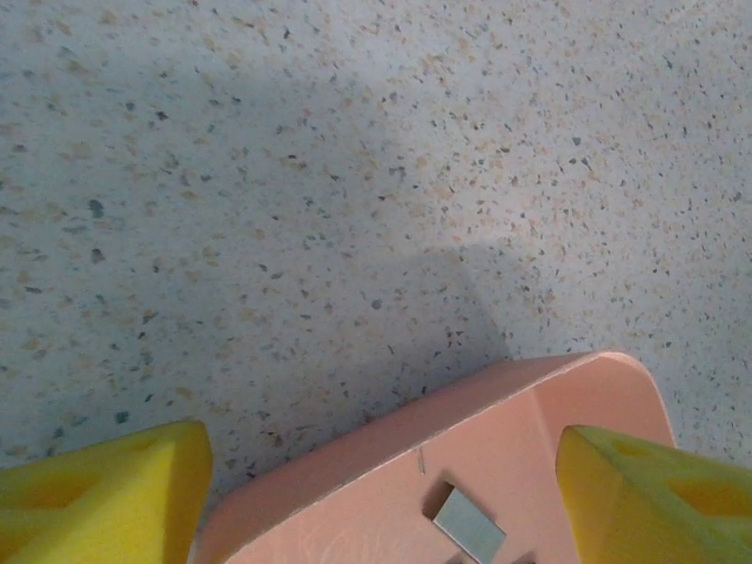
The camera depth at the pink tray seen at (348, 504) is 130 mm.
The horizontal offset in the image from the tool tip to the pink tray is 10 mm left.
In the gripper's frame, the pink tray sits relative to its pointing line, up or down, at 43 mm down.
